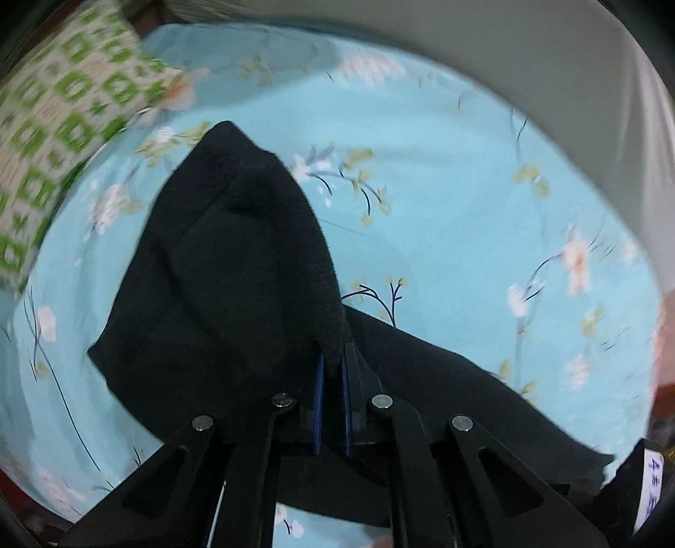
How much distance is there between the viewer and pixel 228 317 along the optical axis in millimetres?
154

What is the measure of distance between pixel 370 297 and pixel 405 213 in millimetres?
79

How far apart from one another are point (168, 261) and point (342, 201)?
143 mm

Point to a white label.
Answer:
[651,484]

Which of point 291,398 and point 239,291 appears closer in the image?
point 291,398

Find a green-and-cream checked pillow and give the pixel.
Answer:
[63, 122]

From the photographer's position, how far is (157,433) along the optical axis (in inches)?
5.50

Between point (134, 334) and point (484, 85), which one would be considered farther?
point (484, 85)

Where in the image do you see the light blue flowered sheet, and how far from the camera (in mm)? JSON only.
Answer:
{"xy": [443, 235], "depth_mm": 212}

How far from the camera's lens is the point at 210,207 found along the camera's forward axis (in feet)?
0.53

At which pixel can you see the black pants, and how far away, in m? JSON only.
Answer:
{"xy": [220, 269], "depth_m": 0.158}

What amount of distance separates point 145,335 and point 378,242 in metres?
0.20

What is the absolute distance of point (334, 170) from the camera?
0.683ft

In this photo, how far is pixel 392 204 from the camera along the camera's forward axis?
0.690 feet

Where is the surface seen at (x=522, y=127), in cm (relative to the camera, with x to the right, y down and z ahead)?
(24.1, -19.8, 21.9)

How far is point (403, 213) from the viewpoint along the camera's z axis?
0.21 meters

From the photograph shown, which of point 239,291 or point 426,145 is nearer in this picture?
point 239,291

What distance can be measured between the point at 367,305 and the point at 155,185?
0.21 meters

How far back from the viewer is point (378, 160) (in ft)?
0.70

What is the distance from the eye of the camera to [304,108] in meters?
0.21

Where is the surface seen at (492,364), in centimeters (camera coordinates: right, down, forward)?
(14.7, 7.4, 19.8)
